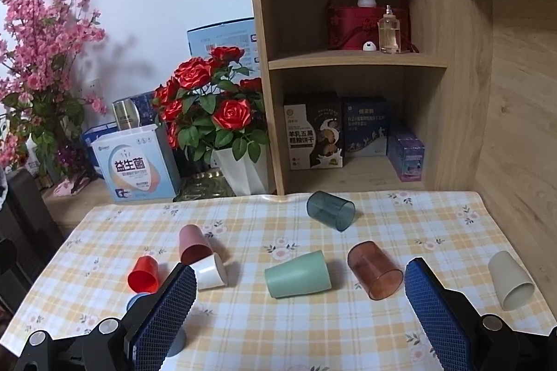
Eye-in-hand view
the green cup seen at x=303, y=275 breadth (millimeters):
65
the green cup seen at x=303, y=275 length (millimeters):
105
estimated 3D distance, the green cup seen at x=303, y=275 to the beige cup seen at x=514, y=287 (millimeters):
372
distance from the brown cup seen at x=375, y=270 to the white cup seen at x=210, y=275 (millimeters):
290
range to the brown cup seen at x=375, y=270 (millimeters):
449
